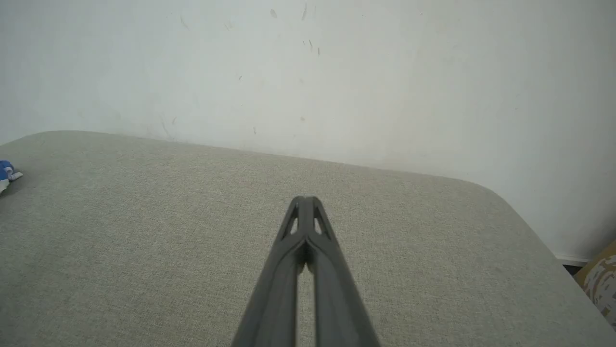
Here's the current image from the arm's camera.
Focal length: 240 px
The spot at pixel (192,259) sits 10.1 inches from the camera.
A string stretched from the spot at pixel (123,69) to the spot at pixel (327,16) would measure 20.4 inches.
Judging by eye, the spot at pixel (481,298) is 10.1 inches from the camera.
